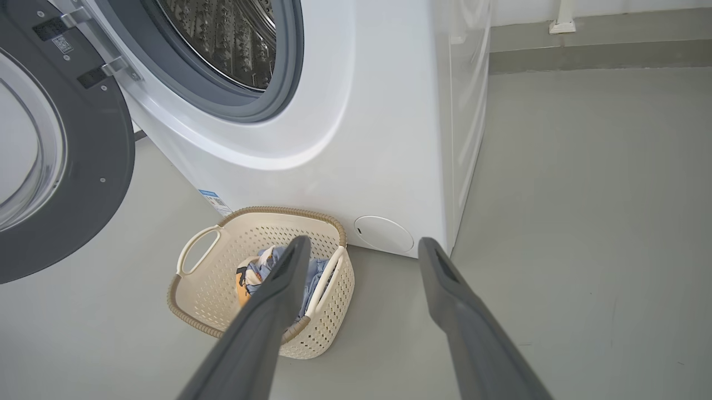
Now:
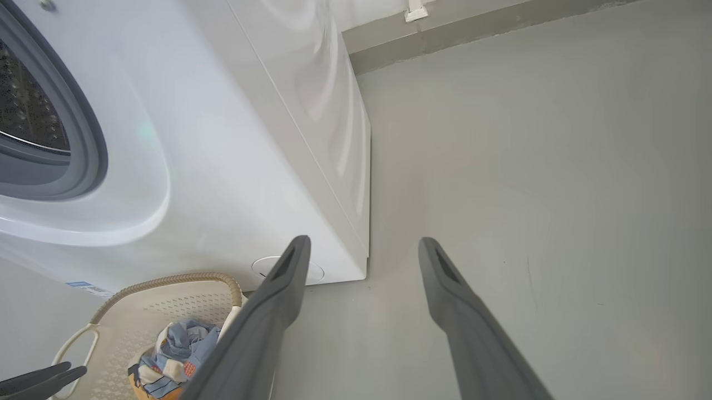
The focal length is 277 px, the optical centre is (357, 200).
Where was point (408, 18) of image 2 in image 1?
[553, 29]
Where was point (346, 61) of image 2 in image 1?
[486, 60]
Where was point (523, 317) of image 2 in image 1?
[601, 349]
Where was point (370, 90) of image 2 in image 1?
[489, 94]
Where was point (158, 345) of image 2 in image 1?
[263, 259]
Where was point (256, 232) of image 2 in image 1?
[378, 191]
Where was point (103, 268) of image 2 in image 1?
[237, 185]
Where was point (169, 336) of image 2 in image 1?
[273, 255]
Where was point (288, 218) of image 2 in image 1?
[413, 186]
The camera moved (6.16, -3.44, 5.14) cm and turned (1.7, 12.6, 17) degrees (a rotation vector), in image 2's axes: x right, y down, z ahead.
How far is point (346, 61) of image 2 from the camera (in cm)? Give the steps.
In image 1: (486, 60)
Lens distortion: small
Corrected for the turn = (486, 60) rotated by (-1.7, -12.6, -17) degrees = (376, 57)
Disparity in x = 376 - 346 = 30 px
Pixels from centre = 376 - 357 = 19 px
Depth = (focal length * move right - pixels from centre * move ahead) / disparity = (277 * 6.16 - 19 * 5.14) / 30 = (1706.32 - 97.66) / 30 = 1608.66 / 30 = 53.6 cm
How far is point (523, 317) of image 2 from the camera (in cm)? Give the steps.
In image 1: (601, 349)
Lens distortion: too large to triangulate
Estimated depth ≈ 33.7 cm
